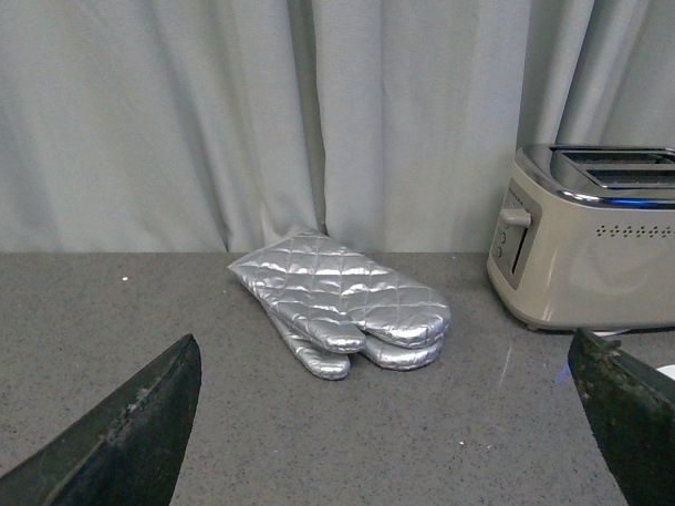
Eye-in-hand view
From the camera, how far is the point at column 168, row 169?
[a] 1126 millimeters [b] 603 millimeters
b
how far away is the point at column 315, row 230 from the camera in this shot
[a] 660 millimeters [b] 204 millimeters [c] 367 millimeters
a
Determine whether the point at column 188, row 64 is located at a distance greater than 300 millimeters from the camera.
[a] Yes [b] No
a
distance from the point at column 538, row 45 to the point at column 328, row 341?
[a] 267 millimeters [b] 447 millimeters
b
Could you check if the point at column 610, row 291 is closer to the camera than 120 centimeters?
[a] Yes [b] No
a
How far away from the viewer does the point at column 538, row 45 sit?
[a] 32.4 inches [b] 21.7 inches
b
